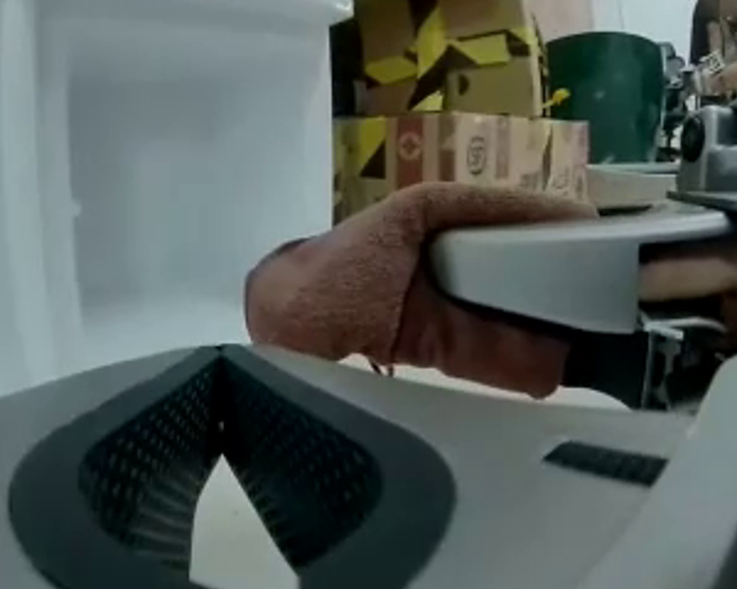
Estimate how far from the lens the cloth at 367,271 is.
14.7 cm

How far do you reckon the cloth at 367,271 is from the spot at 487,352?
5.3 cm

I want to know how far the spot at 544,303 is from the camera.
12.4 cm

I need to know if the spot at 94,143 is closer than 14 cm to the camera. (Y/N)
N

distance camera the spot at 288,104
33.6 cm

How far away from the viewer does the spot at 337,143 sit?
54.2 cm

